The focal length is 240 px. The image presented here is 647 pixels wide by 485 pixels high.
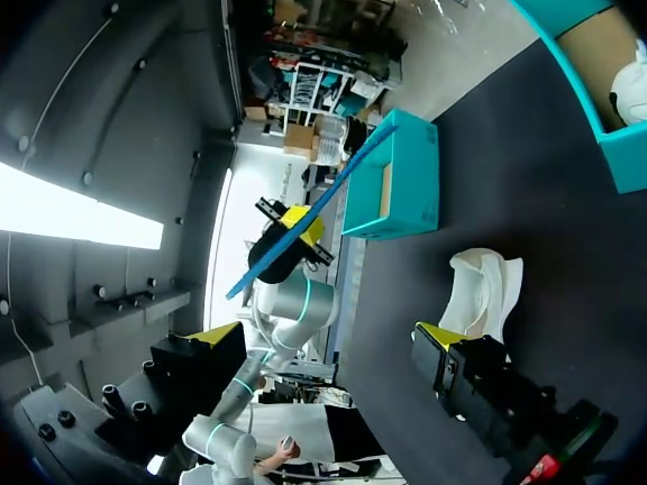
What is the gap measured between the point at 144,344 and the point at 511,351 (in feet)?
16.159

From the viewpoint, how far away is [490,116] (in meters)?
0.344

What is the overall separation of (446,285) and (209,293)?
4.919 metres

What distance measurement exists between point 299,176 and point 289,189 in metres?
0.328

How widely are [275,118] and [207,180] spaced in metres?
2.012

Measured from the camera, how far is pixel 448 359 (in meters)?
0.071

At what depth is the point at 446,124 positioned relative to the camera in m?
0.501

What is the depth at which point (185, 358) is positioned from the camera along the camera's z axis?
6.4 cm

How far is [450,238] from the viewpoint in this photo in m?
0.465

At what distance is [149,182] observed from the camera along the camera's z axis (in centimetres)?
295.3

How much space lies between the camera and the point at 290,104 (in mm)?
3621

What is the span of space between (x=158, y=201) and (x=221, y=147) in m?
2.006

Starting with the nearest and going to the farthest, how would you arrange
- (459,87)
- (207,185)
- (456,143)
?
(456,143) → (459,87) → (207,185)

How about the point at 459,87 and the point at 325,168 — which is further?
the point at 325,168

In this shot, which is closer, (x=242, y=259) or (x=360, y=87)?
(x=360, y=87)

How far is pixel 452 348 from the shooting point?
0.234 feet

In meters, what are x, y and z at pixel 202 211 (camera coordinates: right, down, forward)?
(-2.584, -0.654, 4.557)

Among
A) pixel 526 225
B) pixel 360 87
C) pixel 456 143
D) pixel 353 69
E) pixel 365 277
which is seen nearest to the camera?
pixel 526 225

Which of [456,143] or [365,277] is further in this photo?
[365,277]

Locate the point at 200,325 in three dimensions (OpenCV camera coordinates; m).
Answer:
(-2.691, 1.799, 4.435)

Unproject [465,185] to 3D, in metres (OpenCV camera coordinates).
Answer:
(0.303, -0.121, 0.429)

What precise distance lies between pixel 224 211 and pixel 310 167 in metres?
2.006

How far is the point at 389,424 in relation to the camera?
1.688 ft
